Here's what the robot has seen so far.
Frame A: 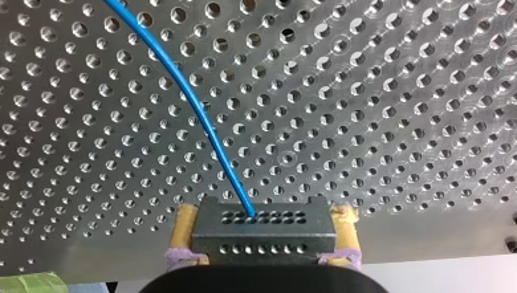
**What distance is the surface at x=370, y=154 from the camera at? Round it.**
About 28 centimetres

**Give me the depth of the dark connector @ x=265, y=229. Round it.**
About 11 centimetres

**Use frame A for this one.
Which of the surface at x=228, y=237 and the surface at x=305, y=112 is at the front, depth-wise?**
The surface at x=228, y=237

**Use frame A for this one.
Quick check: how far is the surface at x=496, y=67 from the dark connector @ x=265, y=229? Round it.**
About 21 centimetres

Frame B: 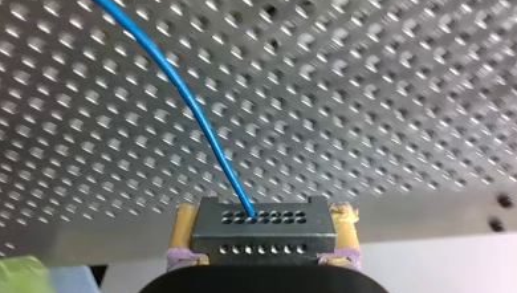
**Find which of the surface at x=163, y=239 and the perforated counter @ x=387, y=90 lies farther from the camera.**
The surface at x=163, y=239

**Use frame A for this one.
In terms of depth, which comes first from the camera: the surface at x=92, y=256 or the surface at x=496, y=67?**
The surface at x=496, y=67

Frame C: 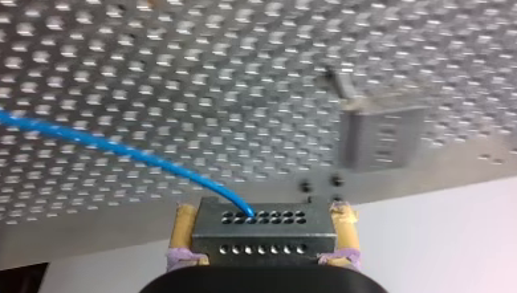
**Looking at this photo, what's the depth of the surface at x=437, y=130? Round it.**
About 35 centimetres

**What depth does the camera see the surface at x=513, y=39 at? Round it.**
About 30 centimetres

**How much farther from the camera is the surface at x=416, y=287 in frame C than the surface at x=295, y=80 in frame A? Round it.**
38 centimetres

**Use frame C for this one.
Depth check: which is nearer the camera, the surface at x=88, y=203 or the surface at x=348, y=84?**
The surface at x=348, y=84

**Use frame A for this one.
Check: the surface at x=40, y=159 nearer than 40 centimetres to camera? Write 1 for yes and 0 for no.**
1

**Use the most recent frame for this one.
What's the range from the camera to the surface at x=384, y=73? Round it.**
About 31 centimetres

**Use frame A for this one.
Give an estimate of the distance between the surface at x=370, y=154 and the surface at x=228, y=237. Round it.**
About 20 centimetres

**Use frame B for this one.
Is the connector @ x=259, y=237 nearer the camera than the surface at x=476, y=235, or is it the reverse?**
The connector @ x=259, y=237

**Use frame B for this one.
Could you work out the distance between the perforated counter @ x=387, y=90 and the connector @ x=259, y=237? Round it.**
About 18 centimetres

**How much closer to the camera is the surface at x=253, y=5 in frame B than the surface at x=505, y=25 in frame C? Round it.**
6 centimetres

